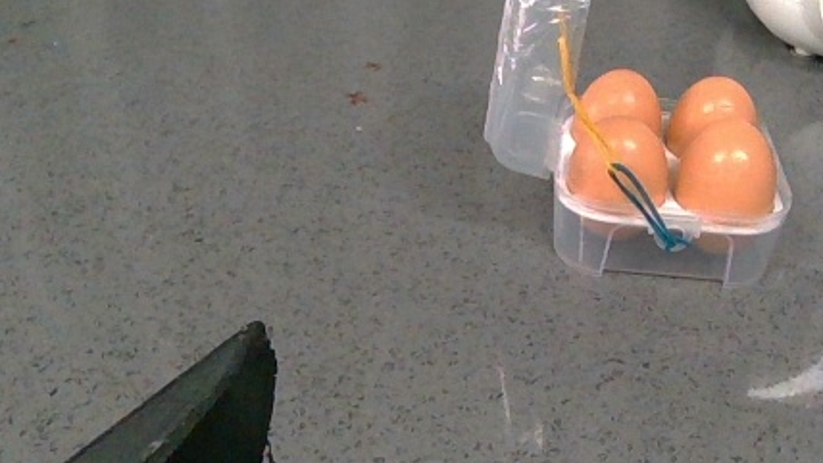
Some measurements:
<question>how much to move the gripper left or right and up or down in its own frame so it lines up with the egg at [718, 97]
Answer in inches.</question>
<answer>right 3.2 in and down 2.7 in</answer>
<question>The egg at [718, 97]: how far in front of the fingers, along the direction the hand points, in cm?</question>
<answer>roughly 24.5 cm</answer>
